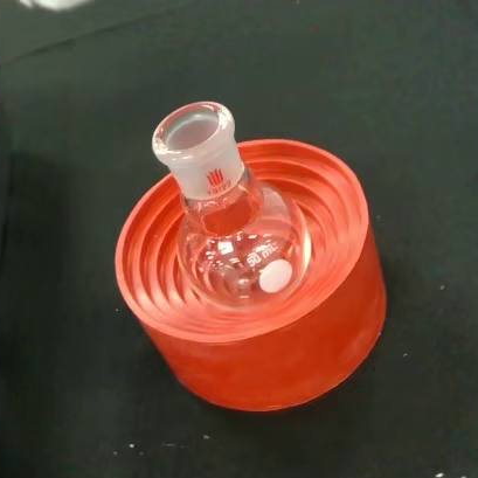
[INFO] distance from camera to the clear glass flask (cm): 24.0
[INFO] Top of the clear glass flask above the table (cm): 9.5
